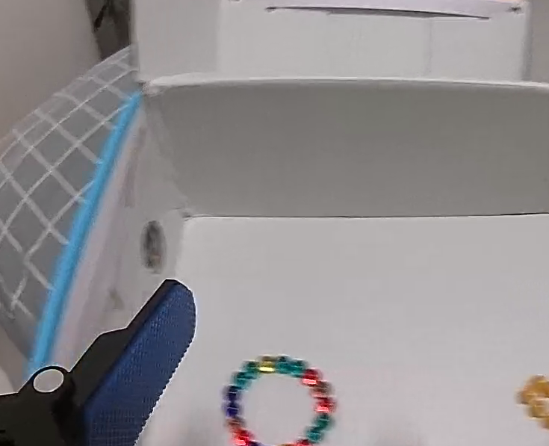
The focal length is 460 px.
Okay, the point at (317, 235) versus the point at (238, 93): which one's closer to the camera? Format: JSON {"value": "point at (238, 93)"}
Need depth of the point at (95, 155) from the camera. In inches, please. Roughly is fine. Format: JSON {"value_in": 16}
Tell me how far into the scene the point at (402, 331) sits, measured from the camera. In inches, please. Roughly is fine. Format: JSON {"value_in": 11}
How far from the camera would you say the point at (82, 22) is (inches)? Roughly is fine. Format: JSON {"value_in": 32}
